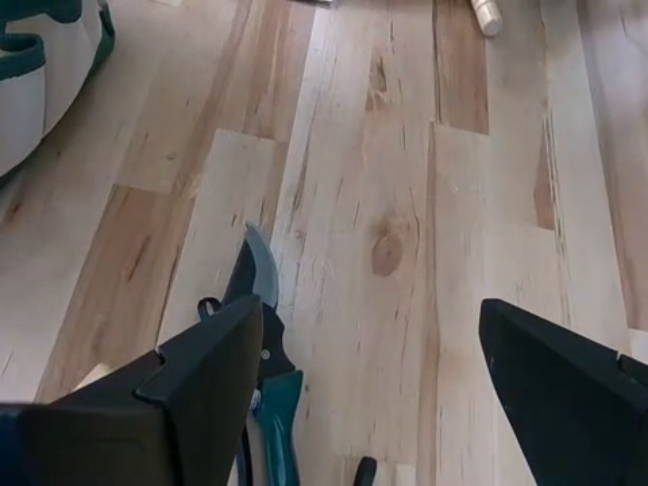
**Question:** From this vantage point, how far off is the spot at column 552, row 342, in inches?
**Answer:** Close to 3.1 inches.

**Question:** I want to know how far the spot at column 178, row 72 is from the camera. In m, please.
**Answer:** Estimated at 0.271 meters.

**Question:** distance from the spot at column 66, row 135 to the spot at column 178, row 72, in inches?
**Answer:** Close to 3.0 inches.

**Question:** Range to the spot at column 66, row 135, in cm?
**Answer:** 24.1 centimeters.

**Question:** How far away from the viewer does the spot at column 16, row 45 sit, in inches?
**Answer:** That's 7.5 inches.

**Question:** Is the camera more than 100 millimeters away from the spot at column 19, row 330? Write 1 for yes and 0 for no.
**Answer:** 1

